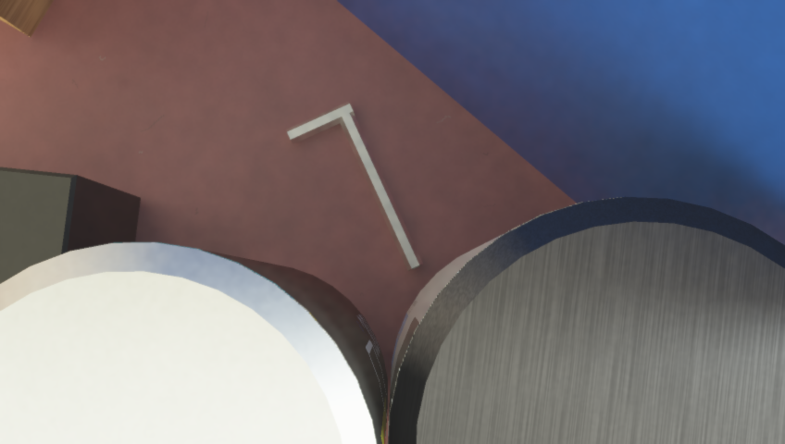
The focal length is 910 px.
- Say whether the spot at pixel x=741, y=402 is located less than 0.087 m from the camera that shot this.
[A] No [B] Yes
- A
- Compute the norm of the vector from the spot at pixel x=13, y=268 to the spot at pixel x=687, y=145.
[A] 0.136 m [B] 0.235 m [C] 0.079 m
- A
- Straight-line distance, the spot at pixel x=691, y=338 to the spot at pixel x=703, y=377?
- 0.006 m
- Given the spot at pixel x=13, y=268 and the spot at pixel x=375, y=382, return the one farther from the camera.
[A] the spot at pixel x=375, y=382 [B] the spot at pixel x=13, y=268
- B
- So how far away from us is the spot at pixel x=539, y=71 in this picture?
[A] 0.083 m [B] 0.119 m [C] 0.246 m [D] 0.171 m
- D
